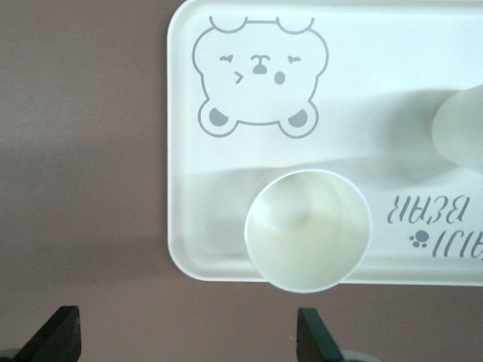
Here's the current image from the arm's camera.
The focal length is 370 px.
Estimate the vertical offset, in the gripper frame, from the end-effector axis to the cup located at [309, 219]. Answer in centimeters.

2.4cm up

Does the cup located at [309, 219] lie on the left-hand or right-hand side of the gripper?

right

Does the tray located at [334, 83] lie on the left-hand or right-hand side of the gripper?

right

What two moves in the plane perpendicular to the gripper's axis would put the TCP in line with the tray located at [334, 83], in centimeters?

10.5cm to the right / 13.2cm up

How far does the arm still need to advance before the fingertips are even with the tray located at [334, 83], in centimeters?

13.2cm

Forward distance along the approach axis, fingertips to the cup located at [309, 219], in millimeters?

143mm

